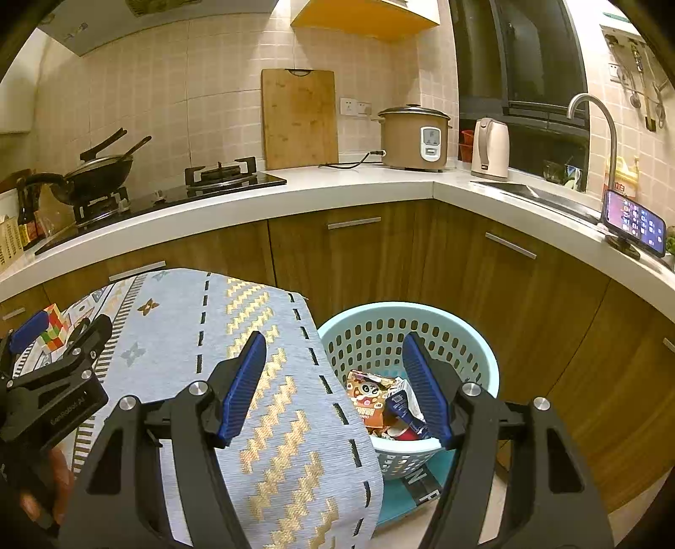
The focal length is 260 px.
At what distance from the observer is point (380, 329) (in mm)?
450

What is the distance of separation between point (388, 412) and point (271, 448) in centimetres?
27.6

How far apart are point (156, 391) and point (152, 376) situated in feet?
0.084

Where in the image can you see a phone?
(633, 222)

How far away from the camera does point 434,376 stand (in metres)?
0.084

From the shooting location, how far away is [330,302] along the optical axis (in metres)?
0.684

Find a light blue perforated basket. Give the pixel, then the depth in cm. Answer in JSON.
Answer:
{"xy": [473, 351], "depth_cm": 34.6}

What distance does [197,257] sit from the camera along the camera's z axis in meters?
0.478

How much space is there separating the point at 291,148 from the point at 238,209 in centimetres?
63.3

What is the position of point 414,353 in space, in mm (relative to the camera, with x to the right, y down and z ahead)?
(33, 33, 102)

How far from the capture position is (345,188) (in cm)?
54.6

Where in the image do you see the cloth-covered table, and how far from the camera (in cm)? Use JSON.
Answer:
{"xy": [262, 406], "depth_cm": 19.9}

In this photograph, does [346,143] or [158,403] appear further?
[346,143]

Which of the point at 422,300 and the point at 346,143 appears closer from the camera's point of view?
the point at 422,300

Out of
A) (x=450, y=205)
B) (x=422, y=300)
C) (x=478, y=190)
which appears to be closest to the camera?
(x=478, y=190)

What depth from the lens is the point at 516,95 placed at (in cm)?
74.3

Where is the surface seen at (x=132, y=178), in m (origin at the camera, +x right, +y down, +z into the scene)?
(-0.807, -0.382, 0.743)

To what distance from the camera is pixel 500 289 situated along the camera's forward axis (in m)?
0.535

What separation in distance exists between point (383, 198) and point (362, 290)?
0.259m

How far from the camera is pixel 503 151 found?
75.1 centimetres
